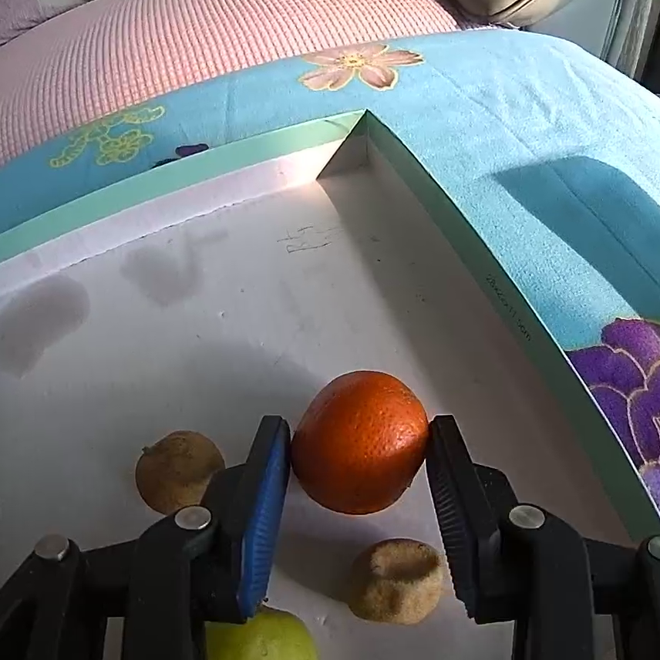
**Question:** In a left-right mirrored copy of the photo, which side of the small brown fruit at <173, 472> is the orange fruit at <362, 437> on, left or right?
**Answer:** left

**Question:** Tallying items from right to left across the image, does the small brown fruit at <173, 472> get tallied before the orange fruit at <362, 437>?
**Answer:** no

